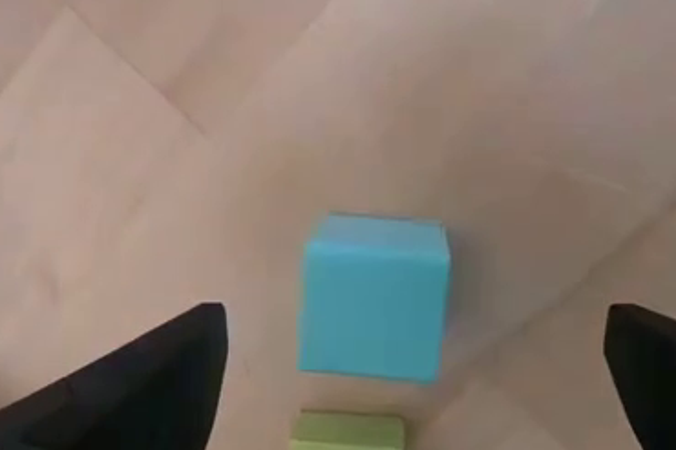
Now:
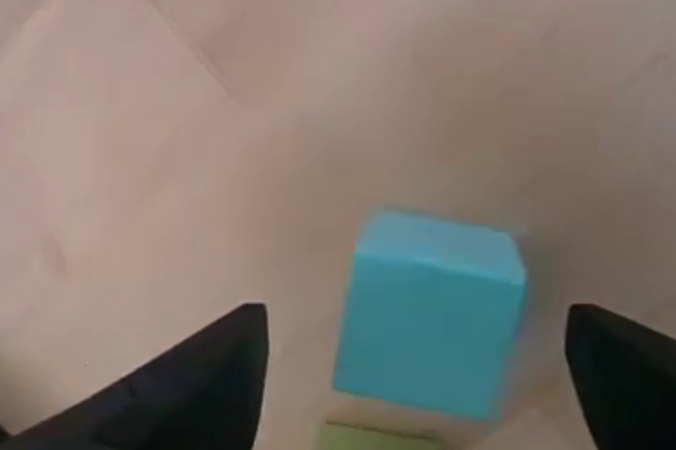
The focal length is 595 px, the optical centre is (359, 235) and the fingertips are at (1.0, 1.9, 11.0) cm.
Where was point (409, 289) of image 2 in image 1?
[352, 275]
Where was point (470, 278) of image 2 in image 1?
[401, 261]
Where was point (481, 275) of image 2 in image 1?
[416, 260]
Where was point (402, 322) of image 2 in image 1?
[349, 304]
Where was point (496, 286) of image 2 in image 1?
[429, 269]
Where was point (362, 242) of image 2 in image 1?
[309, 239]
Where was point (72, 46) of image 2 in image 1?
[51, 99]
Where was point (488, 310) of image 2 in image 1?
[424, 289]
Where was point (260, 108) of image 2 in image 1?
[219, 138]
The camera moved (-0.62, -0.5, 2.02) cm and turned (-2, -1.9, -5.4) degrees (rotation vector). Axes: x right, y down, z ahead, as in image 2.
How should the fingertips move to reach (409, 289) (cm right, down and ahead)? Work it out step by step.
Match in image 1: (352, 275)
Lens distortion: small
With the camera's turn undone = (352, 275) rotated by (2, 1.9, 5.4) degrees = (369, 254)
Parallax in x = 369 - 409 = -40 px
Pixels from centre = 369 - 359 = 10 px
Depth = (focal length × move right - pixels from centre × move ahead) / parallax = (595 × (-0.62) - 10 × 2.02) / (-40) = (-368.9 - 20.2) / (-40) = -389.1 / (-40) = 9.7 cm
Right of the camera = (x - centre x) × depth / focal length = (409 - 359) × 9.7 / 595 = 0.8 cm
Down from the camera = (y - centre y) × depth / focal length = (289 - 235) × 9.7 / 595 = 0.9 cm
From the fingertips = (right, down, depth) - fingertips = (0.8, 0.9, 9.7) - (1.0, 1.9, 11.0) = (-0.2, -1.0, -1.3) cm
Between the fingers? maybe
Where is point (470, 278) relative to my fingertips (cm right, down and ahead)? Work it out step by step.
Match in image 1: (401, 261)
Lens distortion: small
With the camera's turn undone = (401, 261) rotated by (2, 1.9, 5.4) degrees = (419, 245)
Parallax in x = 419 - 470 = -51 px
Pixels from centre = 419 - 359 = 60 px
Depth = (focal length × move right - pixels from centre × move ahead) / parallax = (595 × (-0.62) - 60 × 2.02) / (-51) = (-368.9 - 121.2) / (-51) = -490.1 / (-51) = 9.6 cm
Right of the camera = (x - centre x) × depth / focal length = (470 - 359) × 9.6 / 595 = 1.8 cm
Down from the camera = (y - centre y) × depth / focal length = (278 - 235) × 9.6 / 595 = 0.7 cm
From the fingertips = (right, down, depth) - fingertips = (1.8, 0.7, 9.6) - (1.0, 1.9, 11.0) = (0.8, -1.2, -1.4) cm
Between the fingers? maybe
